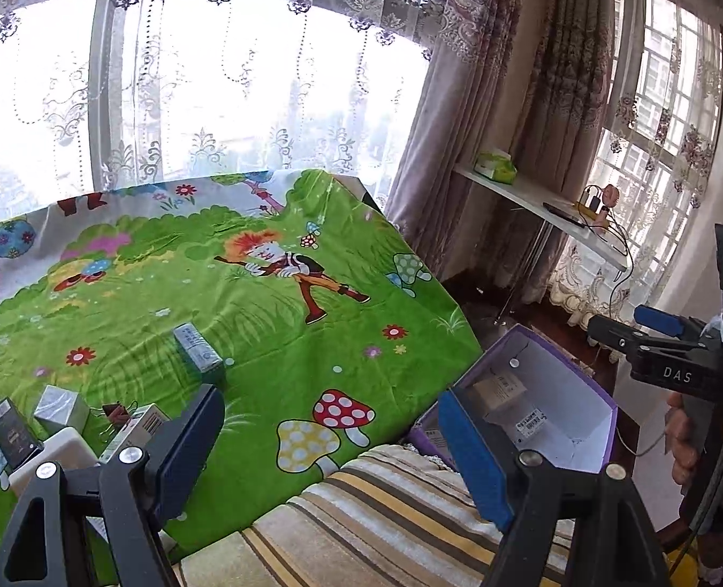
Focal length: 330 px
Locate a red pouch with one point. Not in frame
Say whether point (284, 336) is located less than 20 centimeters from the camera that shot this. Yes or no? No
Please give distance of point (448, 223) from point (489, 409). About 98.0 centimeters
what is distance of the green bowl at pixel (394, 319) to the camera Not visible
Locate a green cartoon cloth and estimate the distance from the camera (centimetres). (239, 315), 40.3 centimeters
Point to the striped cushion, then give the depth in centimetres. (389, 529), 16.9 centimeters
